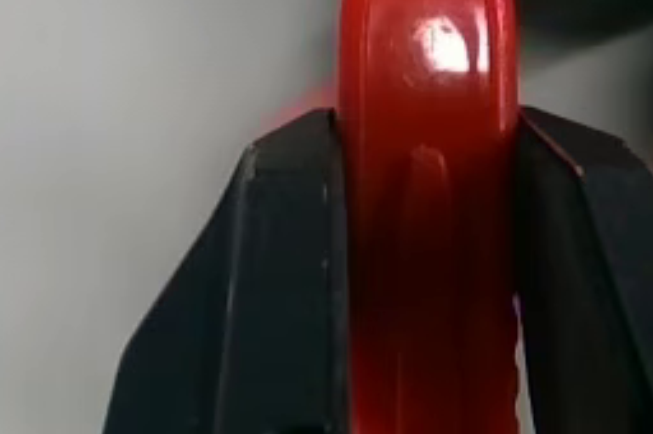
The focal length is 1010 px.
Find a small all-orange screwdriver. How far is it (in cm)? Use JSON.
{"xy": [424, 241], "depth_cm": 8.9}
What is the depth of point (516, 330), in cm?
8.9
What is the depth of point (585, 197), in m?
0.076
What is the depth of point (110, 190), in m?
0.165
